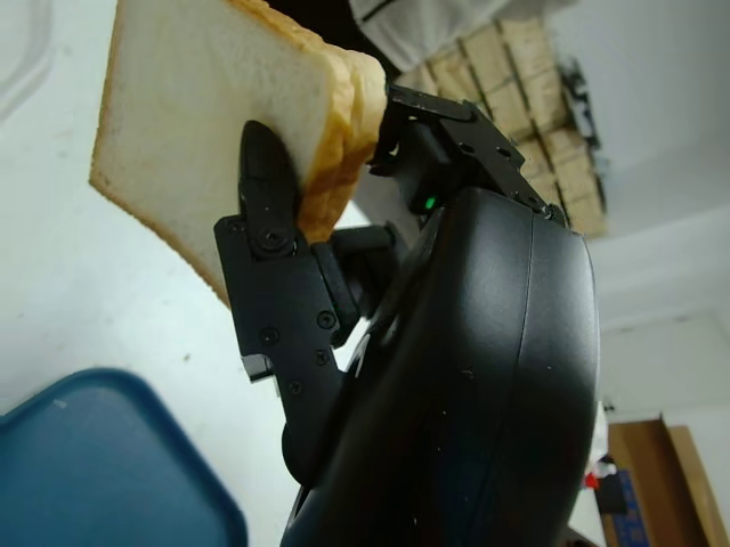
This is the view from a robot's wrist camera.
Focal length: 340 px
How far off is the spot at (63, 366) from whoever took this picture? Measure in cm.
18.5 centimeters
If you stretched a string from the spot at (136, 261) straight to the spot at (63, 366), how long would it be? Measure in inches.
3.1 inches
